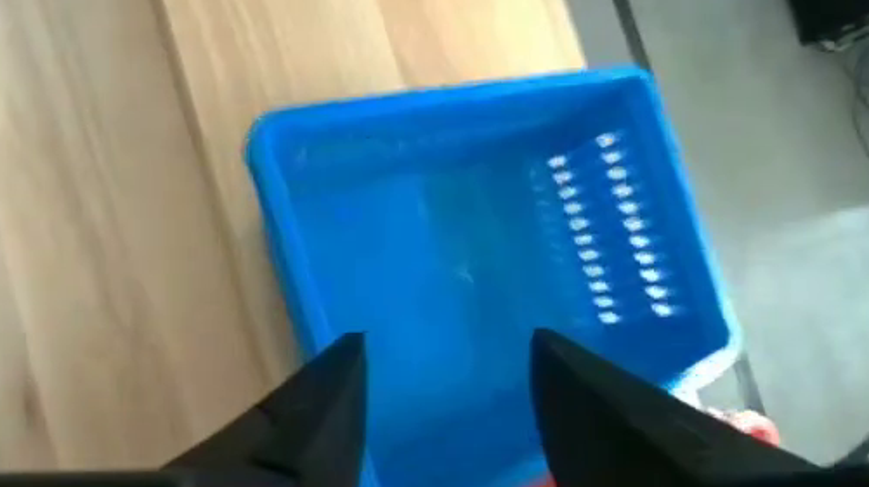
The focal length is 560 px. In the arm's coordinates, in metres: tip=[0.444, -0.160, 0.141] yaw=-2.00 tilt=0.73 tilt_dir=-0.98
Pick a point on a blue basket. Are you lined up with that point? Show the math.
Blue basket: pixel (477, 274)
Spot straight below the gripper: (285, 378)
Offset right in the picture ≈ 0.086 m
Offset up in the picture ≈ 0.048 m
Picture right, in the arm's axes = (cos(yaw), sin(yaw)) = (cos(-2.00), sin(-2.00)) = (-0.416, -0.909)
Picture up, in the arm's axes = (-sin(yaw), cos(yaw)) = (0.909, -0.416)
Move = offset right × picture right + offset up × picture up = 0.086 × (-0.416, -0.909) + 0.048 × (0.909, -0.416) = (0.008, -0.098) m
New position = tip + move = (0.444, -0.160) + (0.008, -0.098) = (0.452, -0.258) m
Length of the move = √(0.008² + (-0.098)²) = 0.098 m
Lined up (within 0.02 m)? 0.098 ≥ 0.02, so no
